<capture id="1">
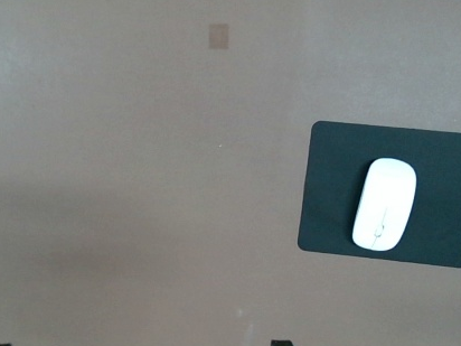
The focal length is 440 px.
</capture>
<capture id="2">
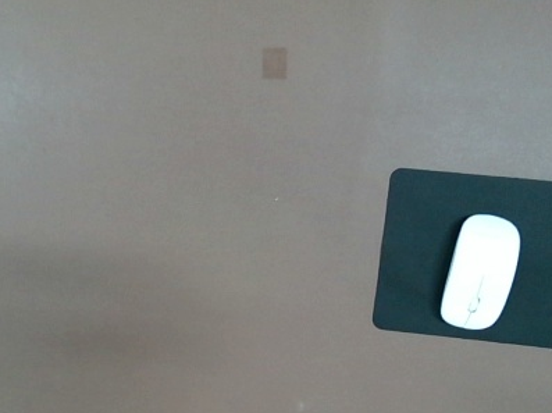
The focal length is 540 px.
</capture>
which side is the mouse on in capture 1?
Right.
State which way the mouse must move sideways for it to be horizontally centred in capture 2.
Left.
